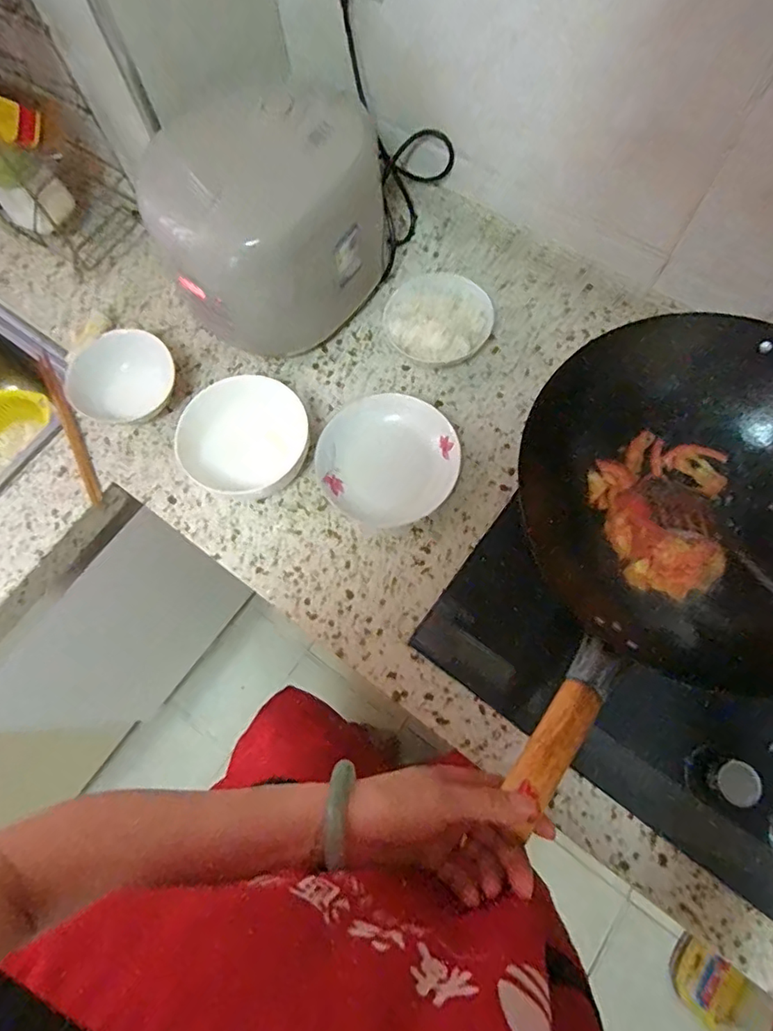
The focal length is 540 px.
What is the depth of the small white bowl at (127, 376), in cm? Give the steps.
Opposite edges: (64, 378), (176, 377)
Real span ~ 14.5 cm
Span in the image = sqrt((176 - 64)**2 + (378 - 377)**2) = 112 px
Depth = focal length * real span / span in the image = 540 * 14.5 / 112 = 69.9 cm
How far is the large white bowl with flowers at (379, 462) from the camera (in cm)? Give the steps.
Opposite edges: (313, 461), (462, 461)
Real span ~ 18.0 cm
Span in the image = 462 - 313 = 149 px
Depth = focal length * real span / span in the image = 540 * 18.0 / 149 = 65.2 cm
